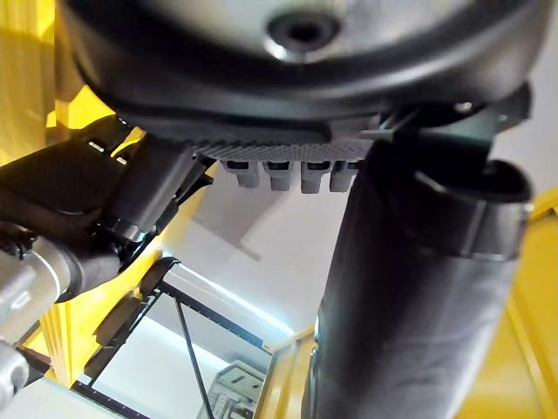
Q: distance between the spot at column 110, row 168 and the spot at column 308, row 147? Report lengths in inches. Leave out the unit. 7.0
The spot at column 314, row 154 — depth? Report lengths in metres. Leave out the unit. 0.076
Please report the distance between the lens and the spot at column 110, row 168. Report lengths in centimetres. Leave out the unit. 18.6
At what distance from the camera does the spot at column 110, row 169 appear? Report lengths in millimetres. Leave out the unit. 185
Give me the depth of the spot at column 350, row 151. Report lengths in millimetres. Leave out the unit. 71
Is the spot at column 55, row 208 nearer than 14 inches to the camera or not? Yes.
